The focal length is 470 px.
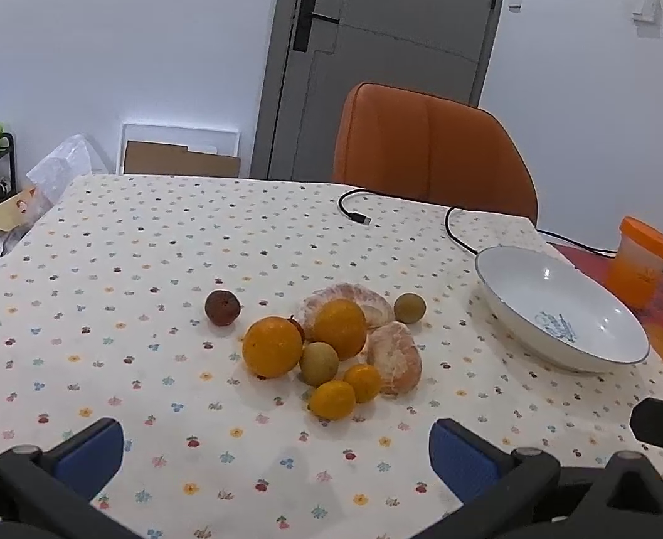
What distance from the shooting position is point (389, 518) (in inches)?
8.45

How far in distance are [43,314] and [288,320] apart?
17.9 centimetres

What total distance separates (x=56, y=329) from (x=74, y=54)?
1606 mm

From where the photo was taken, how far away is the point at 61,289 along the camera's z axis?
322mm

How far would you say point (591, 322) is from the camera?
455 mm

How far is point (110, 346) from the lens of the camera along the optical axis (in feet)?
0.93

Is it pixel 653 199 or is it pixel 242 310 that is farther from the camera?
pixel 653 199

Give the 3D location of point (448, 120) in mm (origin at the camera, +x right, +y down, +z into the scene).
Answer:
(225, -284, 840)

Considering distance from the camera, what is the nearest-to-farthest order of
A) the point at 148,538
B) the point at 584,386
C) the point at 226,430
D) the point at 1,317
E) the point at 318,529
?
the point at 148,538 < the point at 318,529 < the point at 226,430 < the point at 1,317 < the point at 584,386

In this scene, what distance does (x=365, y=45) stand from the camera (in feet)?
5.37

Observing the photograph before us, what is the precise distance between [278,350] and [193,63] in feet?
5.18

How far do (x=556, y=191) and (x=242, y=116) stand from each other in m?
1.15

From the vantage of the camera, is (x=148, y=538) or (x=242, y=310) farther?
(x=242, y=310)

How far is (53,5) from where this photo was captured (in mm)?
1300

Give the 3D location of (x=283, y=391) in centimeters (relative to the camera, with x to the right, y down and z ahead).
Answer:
(-3.0, 7.6, 28.4)

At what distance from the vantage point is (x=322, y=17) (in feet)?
5.11

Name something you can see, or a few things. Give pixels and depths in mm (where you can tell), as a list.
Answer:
- empty white plate [591, 326]: 450 mm
- black cable [448, 228]
- orange chair [434, 150]: 840 mm
- dark reddish fruit [222, 307]: 323 mm
- orange-lidded cup [644, 260]: 539 mm

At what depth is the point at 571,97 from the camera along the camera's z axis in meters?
1.27
